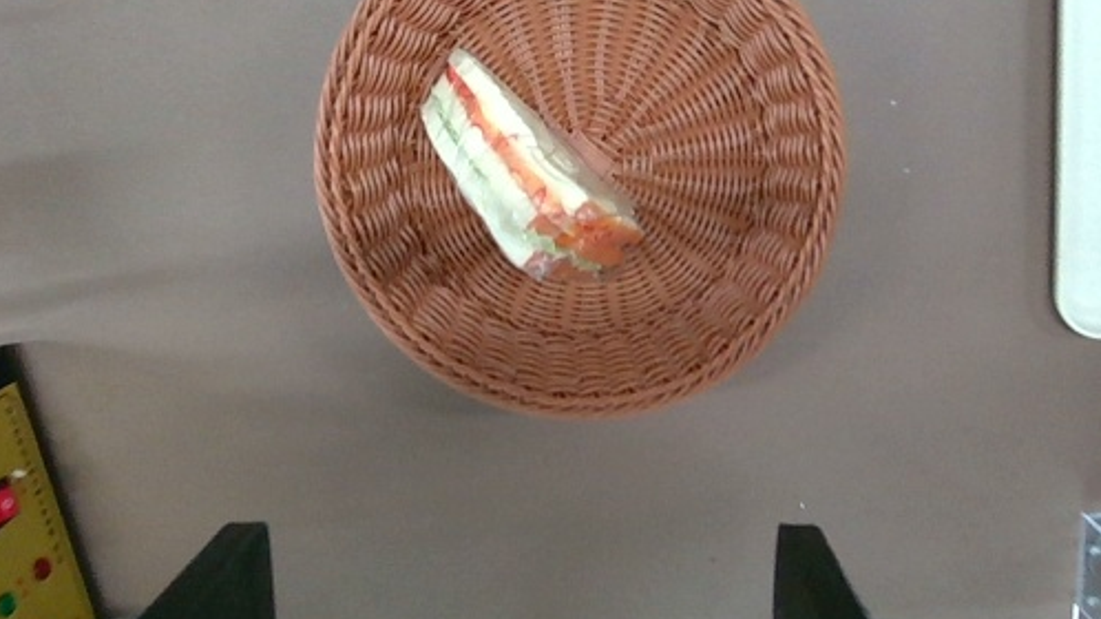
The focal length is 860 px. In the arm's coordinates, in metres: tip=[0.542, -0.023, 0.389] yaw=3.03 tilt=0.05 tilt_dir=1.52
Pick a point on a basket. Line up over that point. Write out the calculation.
Basket: at (755, 166)
Spot straight below the gripper: (564, 257)
Offset right in the image ~ 0.112 m
Offset up in the image ~ 0.032 m
Image right, in the arm's axes = (cos(yaw), sin(yaw)) = (cos(3.03), sin(3.03)) = (-0.994, 0.111)
Image up, in the arm's axes = (-sin(yaw), cos(yaw)) = (-0.111, -0.994)
Move = offset right * image right + offset up * image up = 0.112 * (-0.994, 0.111) + 0.032 * (-0.111, -0.994) = (-0.115, -0.019) m
New position = tip + move = (0.542, -0.023) + (-0.115, -0.019) = (0.427, -0.042) m
Distance to move = sqrt((-0.115)**2 + (-0.019)**2) = 0.117 m
Lined up before the move (within 0.02 m)? 0.117 >= 0.02, so no
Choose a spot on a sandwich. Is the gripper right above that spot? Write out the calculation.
Sandwich: at (522, 175)
Spot straight below the gripper: (564, 257)
Offset right in the image ~ -0.019 m
Offset up in the image ~ 0.039 m
Image right, in the arm's axes = (cos(yaw), sin(yaw)) = (cos(3.03), sin(3.03)) = (-0.994, 0.111)
Image up, in the arm's axes = (-sin(yaw), cos(yaw)) = (-0.111, -0.994)
Move = offset right * image right + offset up * image up = -0.019 * (-0.994, 0.111) + 0.039 * (-0.111, -0.994) = (0.015, -0.041) m
New position = tip + move = (0.542, -0.023) + (0.015, -0.041) = (0.557, -0.064) m
Distance to move = sqrt(0.015**2 + (-0.041)**2) = 0.044 m
Lined up (within 0.02 m)? 0.044 >= 0.02, so no
